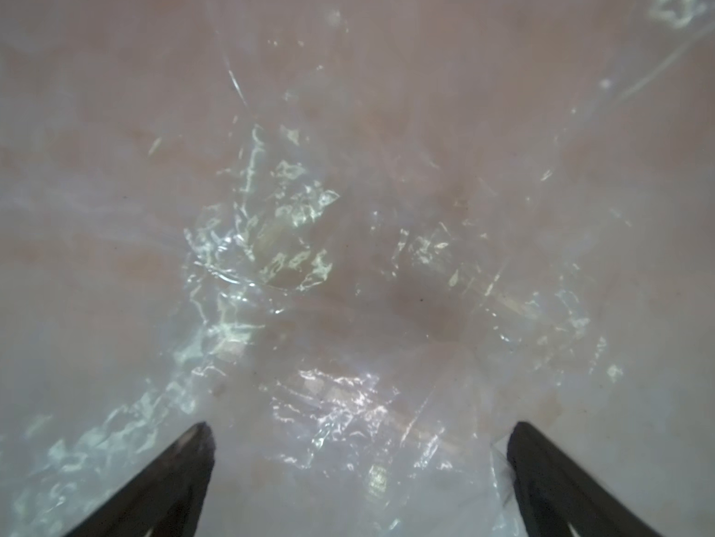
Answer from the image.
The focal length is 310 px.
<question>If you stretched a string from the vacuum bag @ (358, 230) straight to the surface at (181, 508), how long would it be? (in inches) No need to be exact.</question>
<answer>about 3 in</answer>
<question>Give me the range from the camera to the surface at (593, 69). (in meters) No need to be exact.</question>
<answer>about 0.10 m</answer>
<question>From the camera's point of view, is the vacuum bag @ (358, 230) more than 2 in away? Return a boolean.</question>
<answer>true</answer>
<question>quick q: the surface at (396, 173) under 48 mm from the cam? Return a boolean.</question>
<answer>false</answer>
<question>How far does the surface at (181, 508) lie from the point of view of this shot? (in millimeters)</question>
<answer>about 83 mm</answer>
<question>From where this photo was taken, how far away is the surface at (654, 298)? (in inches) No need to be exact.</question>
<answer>about 5 in</answer>
